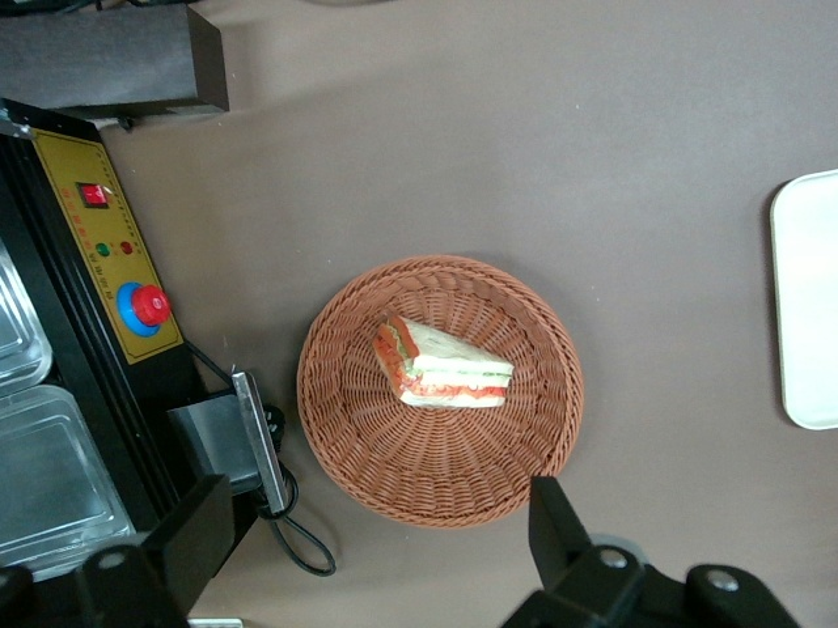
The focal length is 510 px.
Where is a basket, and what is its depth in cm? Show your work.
Pixel: (437, 467)
Edges: (297, 391), (582, 391)
Span in pixels = 582 - 297 = 285 px
True span: about 28.8 cm
Distance from the camera = focal length * true span / span in pixels = 510 * 28.8 / 285 = 51.5 cm
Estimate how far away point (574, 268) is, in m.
0.532
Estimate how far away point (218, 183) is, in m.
0.550
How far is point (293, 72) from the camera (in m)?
0.522
